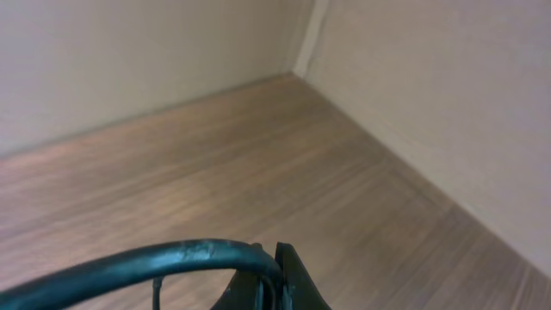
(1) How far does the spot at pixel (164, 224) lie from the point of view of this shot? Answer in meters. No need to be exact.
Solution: 0.32 metres
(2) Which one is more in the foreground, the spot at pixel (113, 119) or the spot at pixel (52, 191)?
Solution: The spot at pixel (52, 191)
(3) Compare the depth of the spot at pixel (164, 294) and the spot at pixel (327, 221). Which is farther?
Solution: The spot at pixel (327, 221)
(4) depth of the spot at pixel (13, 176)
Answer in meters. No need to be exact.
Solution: 0.32 metres
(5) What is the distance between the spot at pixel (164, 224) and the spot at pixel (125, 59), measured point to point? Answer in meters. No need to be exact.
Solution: 0.21 metres
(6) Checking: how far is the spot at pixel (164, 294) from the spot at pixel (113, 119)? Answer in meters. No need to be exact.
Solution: 0.26 metres
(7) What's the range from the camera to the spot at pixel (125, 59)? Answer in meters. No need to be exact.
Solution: 0.35 metres
